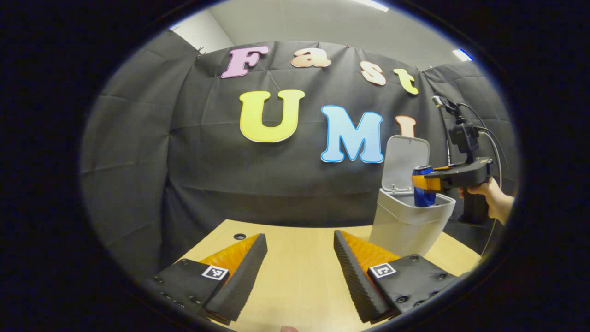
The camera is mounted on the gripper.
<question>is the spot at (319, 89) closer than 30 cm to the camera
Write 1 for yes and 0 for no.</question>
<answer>0</answer>
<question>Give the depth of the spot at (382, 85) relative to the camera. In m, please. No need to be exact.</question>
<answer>That's 0.67 m.</answer>
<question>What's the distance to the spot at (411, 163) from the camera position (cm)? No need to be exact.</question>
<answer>It's 41 cm away.</answer>
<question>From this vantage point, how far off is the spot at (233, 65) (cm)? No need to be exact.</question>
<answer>It's roughly 67 cm from the lens.</answer>
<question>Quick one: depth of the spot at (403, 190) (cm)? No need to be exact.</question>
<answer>Roughly 42 cm.</answer>
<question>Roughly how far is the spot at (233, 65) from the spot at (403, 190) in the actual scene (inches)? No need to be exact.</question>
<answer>Somewhere around 47 in.</answer>
